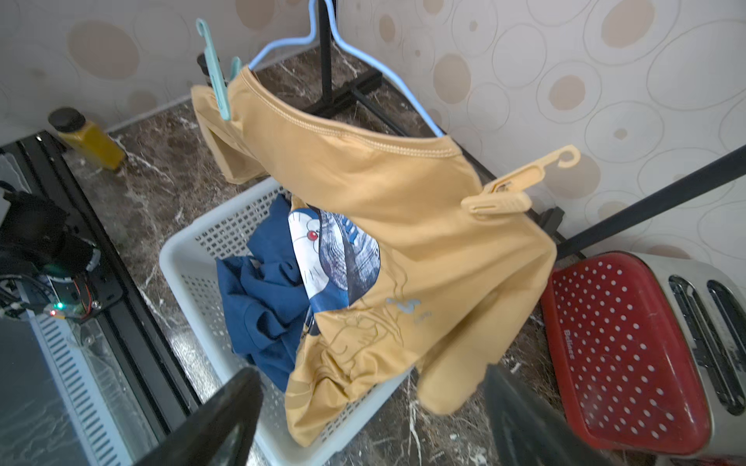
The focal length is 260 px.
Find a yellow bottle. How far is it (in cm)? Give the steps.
Location: (81, 133)
Opposite edges: (76, 150), (96, 124)
Span in pixels = sqrt((96 - 76)^2 + (150 - 124)^2) = 33 px
True span ≈ 5.8 cm
Distance = focal length * true span / span in pixels = 260 * 5.8 / 33 = 45.7 cm
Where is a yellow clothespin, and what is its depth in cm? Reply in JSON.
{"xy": [493, 206], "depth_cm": 18.3}
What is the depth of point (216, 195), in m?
0.529
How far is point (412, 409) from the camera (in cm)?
42.2
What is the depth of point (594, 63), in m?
0.431
